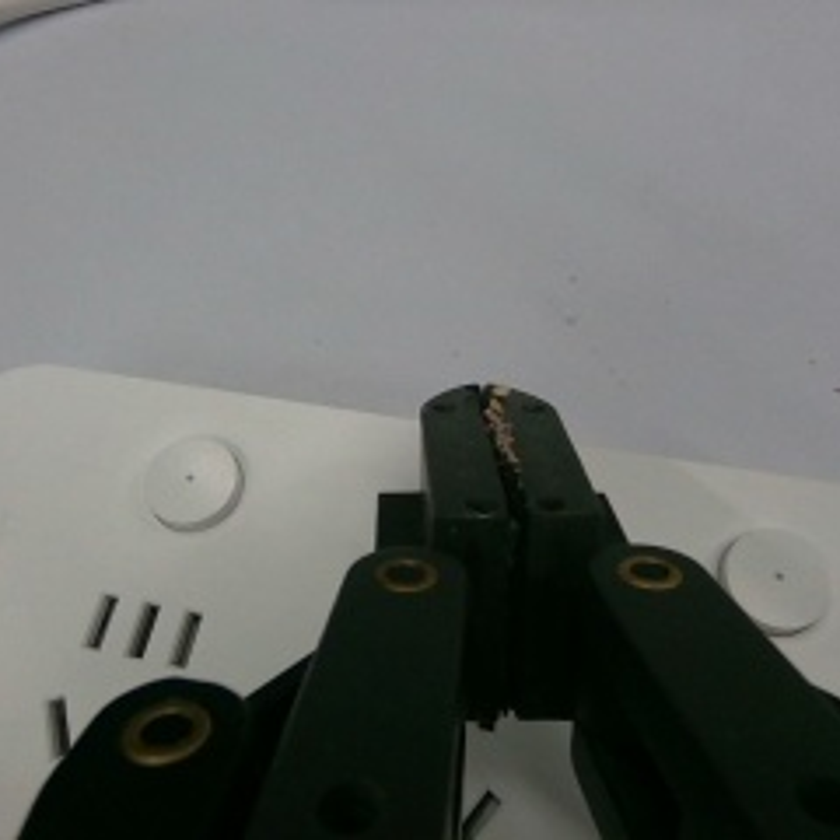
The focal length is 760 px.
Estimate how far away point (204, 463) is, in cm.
11.4
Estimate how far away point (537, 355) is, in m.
0.158
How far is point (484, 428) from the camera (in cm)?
9.2
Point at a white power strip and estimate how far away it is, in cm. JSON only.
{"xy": [124, 533], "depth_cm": 11.1}
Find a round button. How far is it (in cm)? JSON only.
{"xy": [194, 481], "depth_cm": 11.3}
